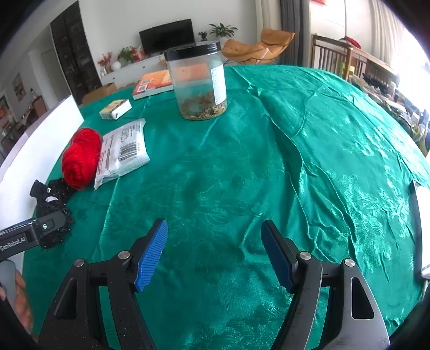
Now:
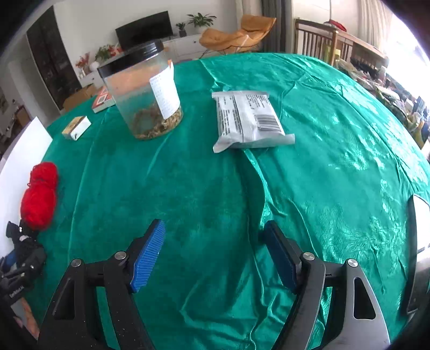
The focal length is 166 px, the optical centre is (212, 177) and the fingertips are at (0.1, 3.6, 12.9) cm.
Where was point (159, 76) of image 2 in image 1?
[217, 69]
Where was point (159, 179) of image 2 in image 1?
[214, 146]
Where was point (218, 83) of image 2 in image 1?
[252, 85]
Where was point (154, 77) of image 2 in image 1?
[214, 68]
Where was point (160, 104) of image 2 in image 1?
[215, 91]
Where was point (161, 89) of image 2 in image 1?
[217, 80]
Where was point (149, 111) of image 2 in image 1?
[200, 97]
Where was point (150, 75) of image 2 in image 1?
[211, 66]
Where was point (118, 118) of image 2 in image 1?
[161, 104]
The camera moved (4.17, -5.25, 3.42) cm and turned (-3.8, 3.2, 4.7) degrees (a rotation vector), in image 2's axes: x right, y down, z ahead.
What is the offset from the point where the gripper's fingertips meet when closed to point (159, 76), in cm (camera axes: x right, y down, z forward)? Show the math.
Match in image 1: (217, 69)
Lens distortion: too large to triangulate
Estimated depth ≈ 15.0 cm
Right of the camera ≈ -5.8 cm
Down from the camera ≈ -11.0 cm
Offset = (right, down, depth) - fingertips = (-5.8, -11.0, 15.0) - (0.1, 3.6, 12.9) = (-5.9, -14.6, 2.1) cm
Between the fingers? no
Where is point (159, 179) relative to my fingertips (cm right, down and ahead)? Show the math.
Match in image 1: (214, 146)
Lens distortion: small
With the camera's turn undone = (214, 146) rotated by (3.8, -3.2, -4.7) degrees = (202, 135)
Shift in y = 135 - 179 = -44 px
Pixels from centre = 135 - 177 = -42 px
Depth = (focal length × move down - pixels from centre × move ahead) / shift = (166 × (-5.25) - (-42) × 3.42) / (-44) = (-871.5 - (-143.64)) / (-44) = -727.86 / (-44) = 16.5 cm
Right of the camera ≈ -5.5 cm
Down from the camera ≈ 0.1 cm
Offset = (right, down, depth) - fingertips = (-5.5, 0.1, 16.5) - (0.1, 3.6, 12.9) = (-5.6, -3.5, 3.6) cm
Between the fingers? no
